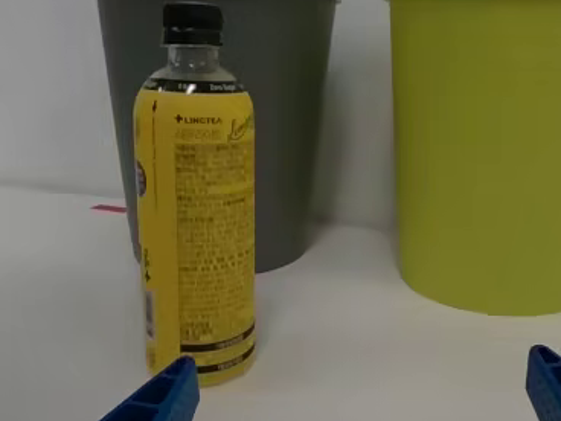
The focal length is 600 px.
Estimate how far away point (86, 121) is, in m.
0.698
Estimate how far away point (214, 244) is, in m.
0.313
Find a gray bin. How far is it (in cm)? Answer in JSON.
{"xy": [282, 52], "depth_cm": 45.1}
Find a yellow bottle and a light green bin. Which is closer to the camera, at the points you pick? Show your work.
Yellow bottle: at (194, 138), depth ≈ 29.5 cm
Light green bin: at (509, 141), depth ≈ 40.2 cm
Depths: 29.5 < 40.2
Answer: yellow bottle
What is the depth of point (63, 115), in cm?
70.3
